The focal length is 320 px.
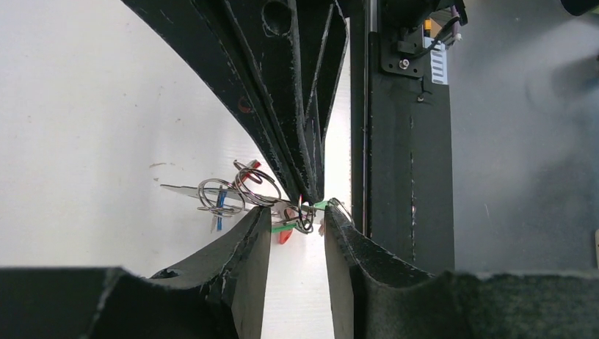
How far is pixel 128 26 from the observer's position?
1.197 ft

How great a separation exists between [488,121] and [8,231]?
62.1cm

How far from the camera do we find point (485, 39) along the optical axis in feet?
1.69

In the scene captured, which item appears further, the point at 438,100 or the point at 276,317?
the point at 438,100

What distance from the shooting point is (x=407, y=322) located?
40 mm

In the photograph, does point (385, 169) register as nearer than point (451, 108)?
Yes

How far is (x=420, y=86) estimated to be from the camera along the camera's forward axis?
0.46 m

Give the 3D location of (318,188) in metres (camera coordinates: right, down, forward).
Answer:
(0.008, 0.008, 0.142)

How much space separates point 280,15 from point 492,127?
19.90 inches

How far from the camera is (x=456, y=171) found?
0.46 metres

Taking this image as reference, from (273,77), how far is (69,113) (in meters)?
0.33

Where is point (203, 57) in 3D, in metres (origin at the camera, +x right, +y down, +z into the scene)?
(-0.030, -0.035, 0.100)

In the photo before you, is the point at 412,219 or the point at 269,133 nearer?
the point at 269,133

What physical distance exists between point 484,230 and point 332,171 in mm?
248

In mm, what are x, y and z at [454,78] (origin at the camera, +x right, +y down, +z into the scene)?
(236, -138, 485)

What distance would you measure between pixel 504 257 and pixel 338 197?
0.902 feet

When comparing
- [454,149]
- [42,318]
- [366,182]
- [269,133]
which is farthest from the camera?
[454,149]

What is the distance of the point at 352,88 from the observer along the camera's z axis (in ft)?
1.44

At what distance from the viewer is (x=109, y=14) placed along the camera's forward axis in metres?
0.36

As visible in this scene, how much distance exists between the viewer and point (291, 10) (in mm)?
89

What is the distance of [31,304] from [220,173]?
34.3cm

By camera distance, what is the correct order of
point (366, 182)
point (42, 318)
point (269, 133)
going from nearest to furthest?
point (42, 318)
point (269, 133)
point (366, 182)

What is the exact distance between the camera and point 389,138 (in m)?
0.44
